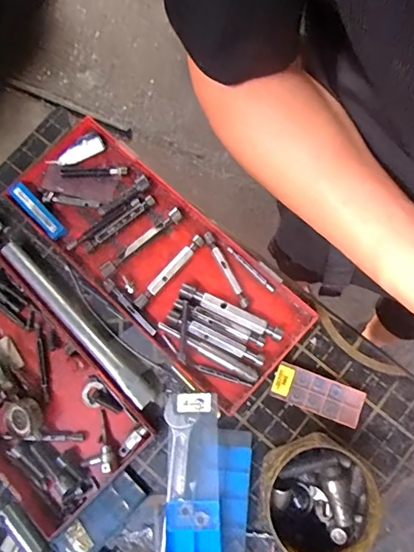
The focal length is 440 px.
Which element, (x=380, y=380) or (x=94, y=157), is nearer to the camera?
(x=380, y=380)

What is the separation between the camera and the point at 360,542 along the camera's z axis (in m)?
0.406

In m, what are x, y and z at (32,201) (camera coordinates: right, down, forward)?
(-0.213, -0.091, 0.553)

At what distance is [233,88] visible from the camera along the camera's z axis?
0.319 metres

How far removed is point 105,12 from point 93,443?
4.842ft

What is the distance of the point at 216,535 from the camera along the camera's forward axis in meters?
0.434

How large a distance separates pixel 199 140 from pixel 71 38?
0.547 m

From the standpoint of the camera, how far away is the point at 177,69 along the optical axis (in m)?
1.455

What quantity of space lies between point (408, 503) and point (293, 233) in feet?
1.114

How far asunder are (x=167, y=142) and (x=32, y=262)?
976 mm

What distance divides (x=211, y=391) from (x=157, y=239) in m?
0.193

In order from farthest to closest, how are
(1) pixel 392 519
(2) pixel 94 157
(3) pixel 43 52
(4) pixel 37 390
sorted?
(3) pixel 43 52, (2) pixel 94 157, (4) pixel 37 390, (1) pixel 392 519

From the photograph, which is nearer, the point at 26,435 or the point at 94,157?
the point at 26,435

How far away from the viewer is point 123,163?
22.76 inches

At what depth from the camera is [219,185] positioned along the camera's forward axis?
1.390 meters

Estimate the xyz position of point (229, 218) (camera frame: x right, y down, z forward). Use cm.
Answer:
(6.9, -17.5, 135.0)

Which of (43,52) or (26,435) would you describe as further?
(43,52)

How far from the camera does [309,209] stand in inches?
12.25

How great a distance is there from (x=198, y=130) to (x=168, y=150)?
11.8cm

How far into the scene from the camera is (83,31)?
4.922 feet

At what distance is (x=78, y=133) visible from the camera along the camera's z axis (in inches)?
22.93

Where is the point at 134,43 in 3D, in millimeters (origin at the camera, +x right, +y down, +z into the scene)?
(-235, -759, 1481)

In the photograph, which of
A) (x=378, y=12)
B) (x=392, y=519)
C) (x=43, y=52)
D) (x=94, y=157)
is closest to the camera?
(x=378, y=12)
